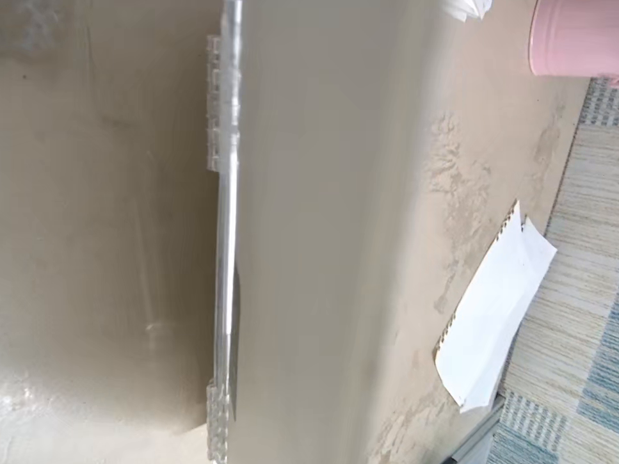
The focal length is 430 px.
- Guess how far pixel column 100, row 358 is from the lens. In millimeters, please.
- About 175mm
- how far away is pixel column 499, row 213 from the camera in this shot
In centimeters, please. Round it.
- About 50cm
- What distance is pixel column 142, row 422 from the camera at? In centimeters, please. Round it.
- About 20cm
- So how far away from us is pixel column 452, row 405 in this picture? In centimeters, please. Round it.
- About 56cm
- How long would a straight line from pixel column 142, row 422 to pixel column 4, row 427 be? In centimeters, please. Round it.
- About 6cm
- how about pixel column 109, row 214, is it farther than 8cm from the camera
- Yep
